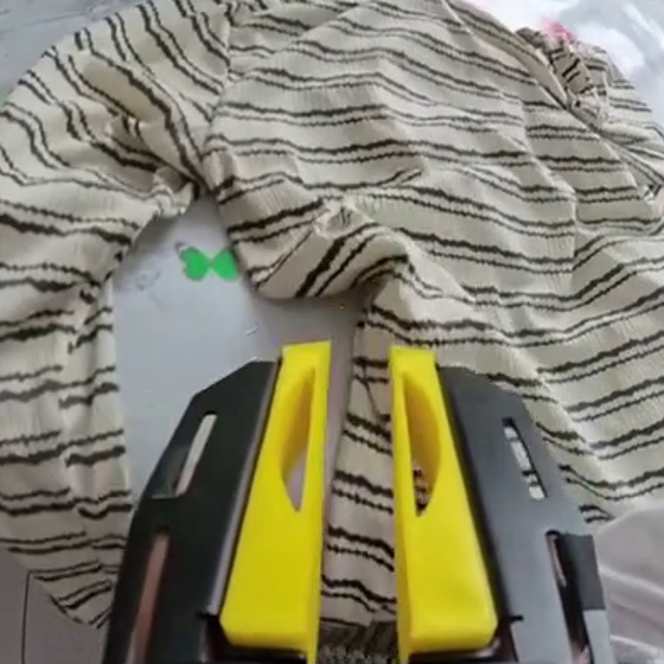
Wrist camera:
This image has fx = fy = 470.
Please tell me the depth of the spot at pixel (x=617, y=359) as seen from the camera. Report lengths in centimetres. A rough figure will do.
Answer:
32 cm
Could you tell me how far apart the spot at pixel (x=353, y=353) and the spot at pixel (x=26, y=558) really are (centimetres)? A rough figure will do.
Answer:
23 cm
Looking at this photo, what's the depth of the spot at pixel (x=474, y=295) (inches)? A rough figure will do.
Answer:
13 in
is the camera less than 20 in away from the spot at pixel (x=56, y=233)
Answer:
yes
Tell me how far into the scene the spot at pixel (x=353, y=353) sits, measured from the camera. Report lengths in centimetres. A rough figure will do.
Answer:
29 cm
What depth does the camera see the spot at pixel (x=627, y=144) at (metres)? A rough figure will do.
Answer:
0.46 m
